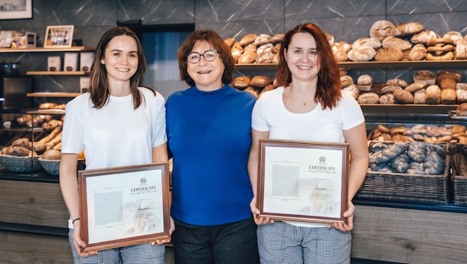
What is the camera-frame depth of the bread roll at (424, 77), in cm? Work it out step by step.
Edges: (413, 75), (436, 80)
Actual span across the view: about 24.0 cm
Apparent span = sqrt((436 - 413)^2 + (80 - 75)^2) = 24 px
Focal length: about 460 px
Depth = focal length * actual span / apparent span = 460 * 24.0 / 24 = 460.0 cm
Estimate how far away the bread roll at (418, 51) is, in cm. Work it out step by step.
Edges: (408, 54), (426, 54)
Actual span across the view: about 18.7 cm
Apparent span = 426 - 408 = 18 px
Depth = focal length * actual span / apparent span = 460 * 18.7 / 18 = 477.9 cm
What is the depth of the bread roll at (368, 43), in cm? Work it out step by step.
Edges: (352, 43), (381, 44)
Actual span across the view: about 31.0 cm
Apparent span = sqrt((381 - 352)^2 + (44 - 43)^2) = 29 px
Depth = focal length * actual span / apparent span = 460 * 31.0 / 29 = 491.7 cm
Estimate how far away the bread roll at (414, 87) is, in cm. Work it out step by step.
Edges: (406, 90), (425, 82)
Actual span across the view: about 21.6 cm
Apparent span = sqrt((425 - 406)^2 + (90 - 82)^2) = 21 px
Depth = focal length * actual span / apparent span = 460 * 21.6 / 21 = 473.1 cm
